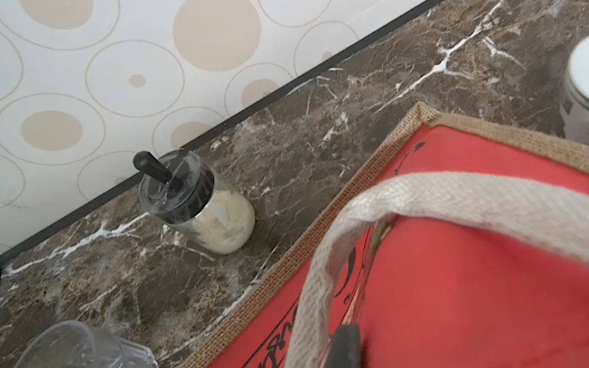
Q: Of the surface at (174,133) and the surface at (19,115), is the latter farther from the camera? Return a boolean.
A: false
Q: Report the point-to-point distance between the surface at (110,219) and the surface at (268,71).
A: The straight-line distance between the surface at (110,219) and the surface at (268,71) is 26.9 cm.
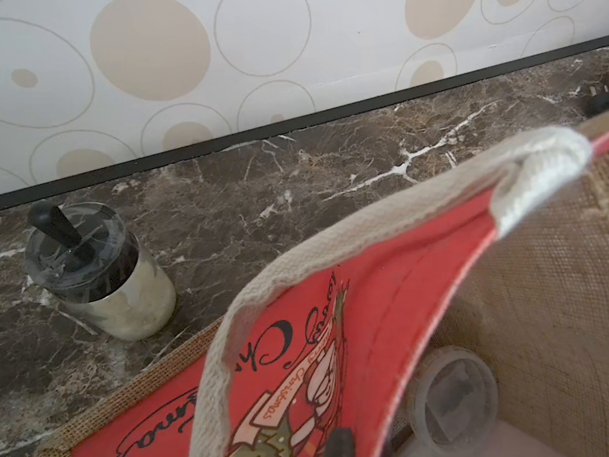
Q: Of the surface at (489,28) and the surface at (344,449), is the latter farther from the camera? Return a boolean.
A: false
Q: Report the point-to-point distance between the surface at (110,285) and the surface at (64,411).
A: The straight-line distance between the surface at (110,285) and the surface at (64,411) is 12.6 cm.
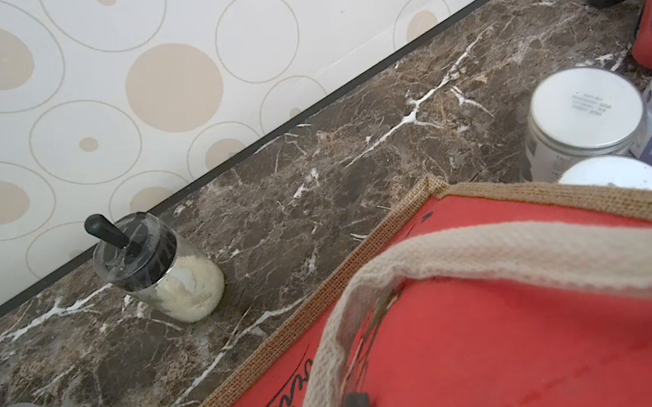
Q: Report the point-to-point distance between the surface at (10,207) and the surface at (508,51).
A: The straight-line distance between the surface at (10,207) and the surface at (508,51) is 61.8 cm.
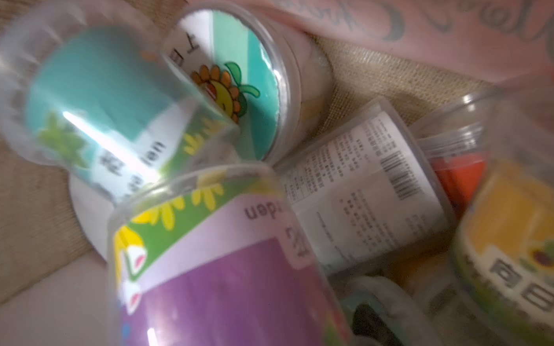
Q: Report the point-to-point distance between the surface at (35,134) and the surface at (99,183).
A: The straight-line distance between the surface at (35,134) and the surface at (99,183) is 2.5 cm.
